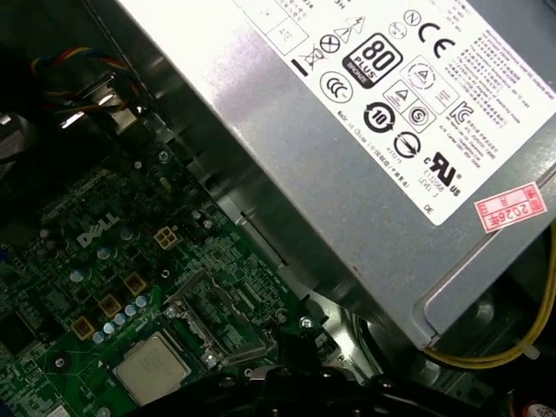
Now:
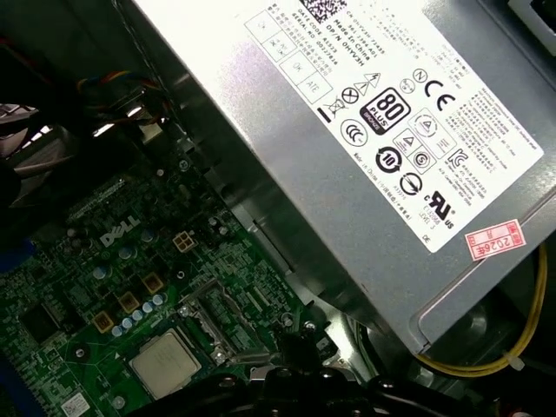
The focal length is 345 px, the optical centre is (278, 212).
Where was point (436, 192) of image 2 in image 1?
[438, 153]
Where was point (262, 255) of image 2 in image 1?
[252, 249]
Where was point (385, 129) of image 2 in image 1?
[373, 82]
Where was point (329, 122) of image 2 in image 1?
[306, 75]
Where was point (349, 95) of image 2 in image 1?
[329, 43]
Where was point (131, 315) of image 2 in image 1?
[113, 320]
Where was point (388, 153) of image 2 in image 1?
[378, 109]
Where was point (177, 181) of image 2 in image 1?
[158, 173]
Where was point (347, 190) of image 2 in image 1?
[330, 155]
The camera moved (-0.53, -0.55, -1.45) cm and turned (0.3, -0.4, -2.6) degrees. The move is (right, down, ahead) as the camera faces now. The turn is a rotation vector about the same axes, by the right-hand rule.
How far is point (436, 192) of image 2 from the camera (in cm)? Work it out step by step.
Match in image 1: (438, 153)
Lens distortion: small
With the camera's turn undone = (438, 153) rotated by (-0.3, 0.4, 2.6) degrees = (443, 162)
Disparity in y = 162 - 192 = -30 px
Pixels from centre = 162 - 212 = -50 px
Depth = (focal length * move down - pixels from centre * move ahead) / disparity = (345 * (-0.55) - (-50) * (-1.45)) / (-30) = (-189.75 - 72.5) / (-30) = -262.25 / (-30) = 8.7 cm
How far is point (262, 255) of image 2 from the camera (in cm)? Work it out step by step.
Match in image 1: (252, 249)
Lens distortion: small
With the camera's turn undone = (252, 249) rotated by (-0.3, 0.4, 2.6) degrees = (253, 250)
Disparity in x = 253 - 262 = -9 px, too small to triangulate
Estimated depth: about 22.4 cm
